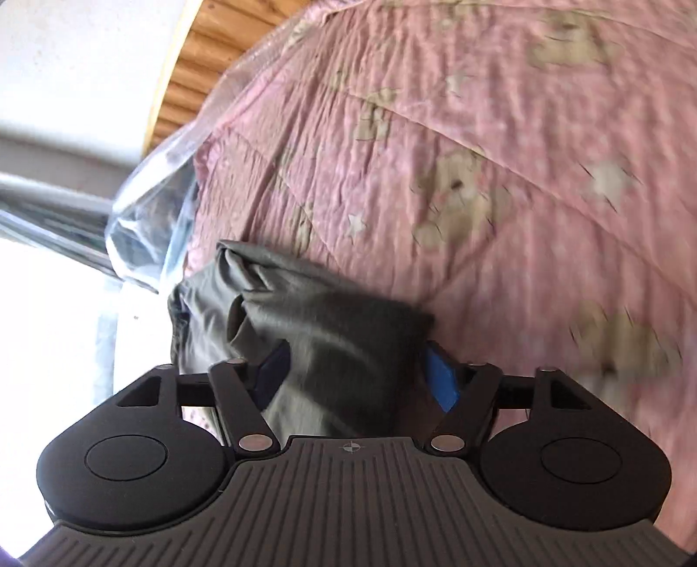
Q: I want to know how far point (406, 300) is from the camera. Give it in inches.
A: 7.6 inches
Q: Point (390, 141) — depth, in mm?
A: 235 millimetres
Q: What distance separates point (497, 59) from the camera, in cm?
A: 16.7 centimetres
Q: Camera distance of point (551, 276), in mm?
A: 127 millimetres
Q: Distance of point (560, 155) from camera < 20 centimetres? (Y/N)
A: Y
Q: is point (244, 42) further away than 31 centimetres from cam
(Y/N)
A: Y
